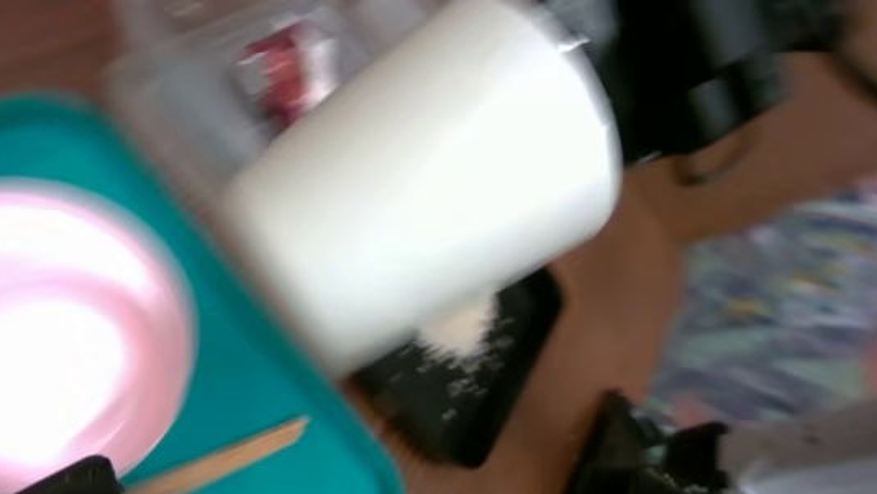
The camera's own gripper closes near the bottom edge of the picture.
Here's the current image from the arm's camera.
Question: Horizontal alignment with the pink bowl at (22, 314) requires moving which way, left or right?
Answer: left

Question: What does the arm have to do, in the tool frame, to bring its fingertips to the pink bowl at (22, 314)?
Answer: 0.212 m to the left / 0.077 m down / 0.209 m forward.

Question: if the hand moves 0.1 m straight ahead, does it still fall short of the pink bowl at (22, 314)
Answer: Yes.

